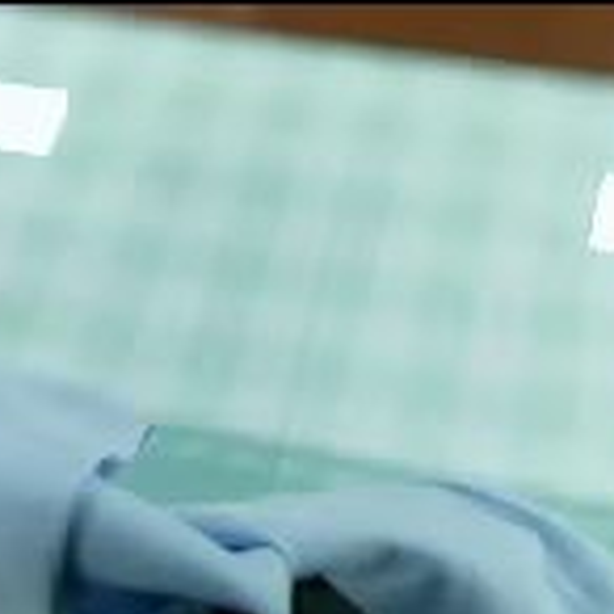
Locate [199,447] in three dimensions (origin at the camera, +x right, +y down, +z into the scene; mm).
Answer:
(-75, 98, 666)

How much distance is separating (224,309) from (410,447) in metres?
0.175

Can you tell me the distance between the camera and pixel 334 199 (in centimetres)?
76.7

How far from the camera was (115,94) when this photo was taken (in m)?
0.823

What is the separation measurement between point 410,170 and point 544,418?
230 mm

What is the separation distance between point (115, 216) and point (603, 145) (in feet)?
1.263

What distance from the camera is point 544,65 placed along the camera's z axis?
2.668 feet

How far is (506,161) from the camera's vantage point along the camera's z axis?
77.6 centimetres

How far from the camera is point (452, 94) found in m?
0.806

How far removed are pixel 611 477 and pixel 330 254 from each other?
26.1 cm

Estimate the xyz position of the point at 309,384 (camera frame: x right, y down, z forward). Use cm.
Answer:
(0.2, 5.6, 68.8)

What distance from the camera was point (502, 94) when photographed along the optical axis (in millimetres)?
803

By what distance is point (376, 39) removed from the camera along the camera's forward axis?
0.836m

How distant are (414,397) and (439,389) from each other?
0.019 metres

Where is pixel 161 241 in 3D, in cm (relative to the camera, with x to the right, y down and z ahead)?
(-11.3, -5.0, 75.4)

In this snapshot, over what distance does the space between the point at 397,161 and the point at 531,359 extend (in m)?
0.198

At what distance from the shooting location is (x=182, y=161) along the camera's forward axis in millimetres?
790

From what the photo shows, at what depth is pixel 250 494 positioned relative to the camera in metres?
0.649
